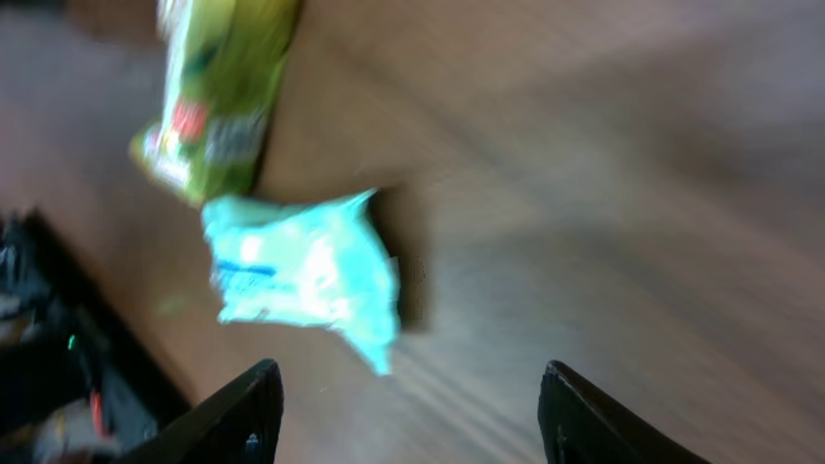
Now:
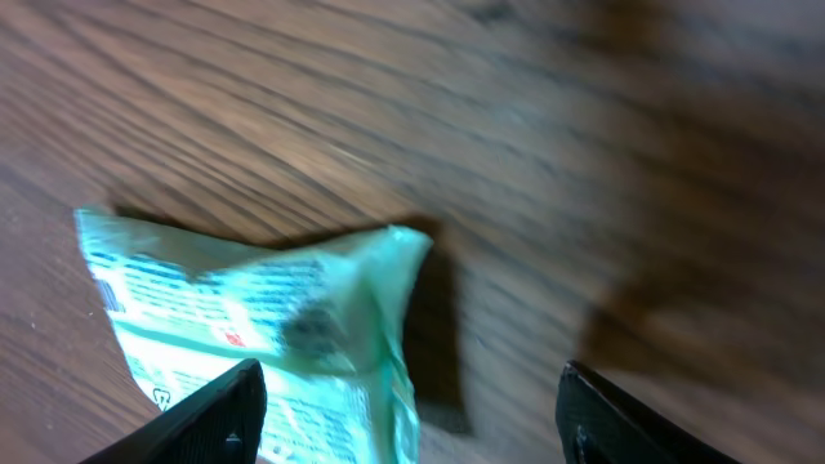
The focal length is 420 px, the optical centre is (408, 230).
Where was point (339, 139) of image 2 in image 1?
out of view
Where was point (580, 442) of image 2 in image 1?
on the gripper
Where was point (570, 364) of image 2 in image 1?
on the gripper
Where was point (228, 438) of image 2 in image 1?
on the gripper
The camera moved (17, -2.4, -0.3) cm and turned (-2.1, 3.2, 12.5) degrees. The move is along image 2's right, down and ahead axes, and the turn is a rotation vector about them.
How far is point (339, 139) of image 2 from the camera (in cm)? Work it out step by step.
Same point in image 1: out of view, so can't triangulate
Depth ≈ 10.8 cm
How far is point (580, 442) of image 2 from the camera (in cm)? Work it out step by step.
Same point in image 1: it moves with the camera, so can't triangulate
Depth ≈ 8.2 cm
